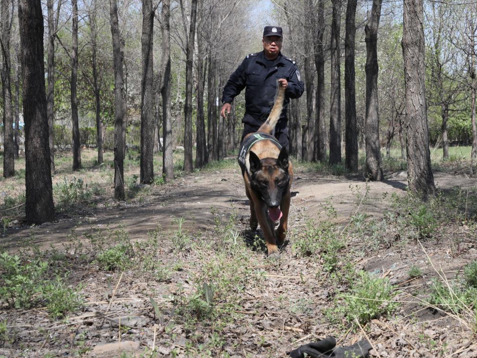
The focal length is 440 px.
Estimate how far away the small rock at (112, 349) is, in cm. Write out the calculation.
Opposite edges: (91, 351), (139, 346)
True span ≈ 31.4 cm
Span in pixels = √((139 - 91)² + (351 - 346)²) = 48 px
Distance from the camera = focal length × true span / span in pixels = 440 × 31.4 / 48 = 287.8 cm
